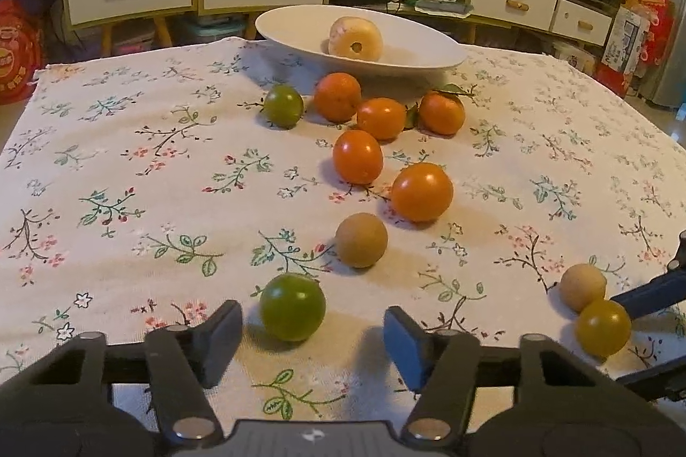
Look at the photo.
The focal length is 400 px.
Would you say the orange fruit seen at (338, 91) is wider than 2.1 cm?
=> yes
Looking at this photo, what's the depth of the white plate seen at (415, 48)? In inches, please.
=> 15.7 in
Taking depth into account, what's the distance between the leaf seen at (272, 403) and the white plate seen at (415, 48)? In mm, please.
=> 387 mm
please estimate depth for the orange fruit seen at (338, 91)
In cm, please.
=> 28.4 cm
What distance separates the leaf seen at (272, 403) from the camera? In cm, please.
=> 13.7 cm
